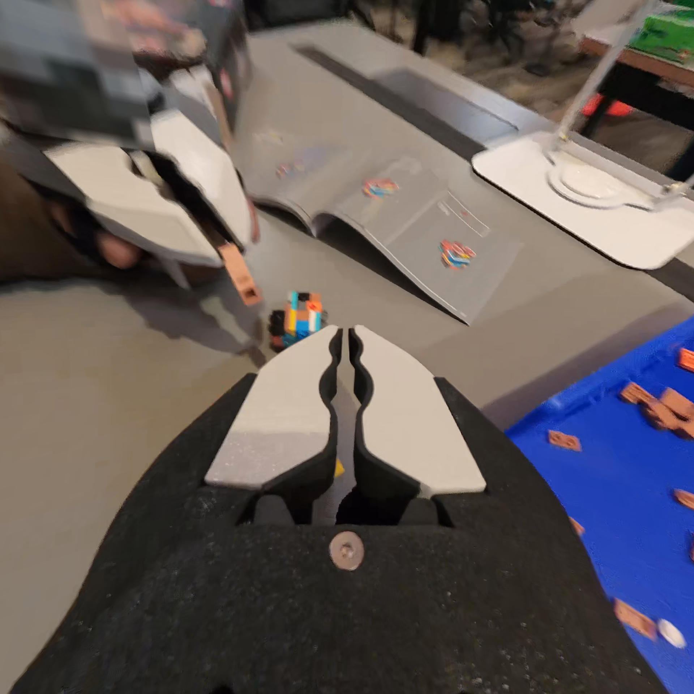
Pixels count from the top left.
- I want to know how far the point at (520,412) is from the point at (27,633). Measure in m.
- Roughly 0.294 metres.
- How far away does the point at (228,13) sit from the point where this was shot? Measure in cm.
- Roughly 39.5 centimetres.
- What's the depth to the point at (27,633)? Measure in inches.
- Roughly 5.5 inches.
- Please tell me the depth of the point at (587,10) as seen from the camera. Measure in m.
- Roughly 2.647 metres.
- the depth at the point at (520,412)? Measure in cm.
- Roughly 20.2 centimetres.
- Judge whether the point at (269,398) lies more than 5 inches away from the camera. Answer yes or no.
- No.
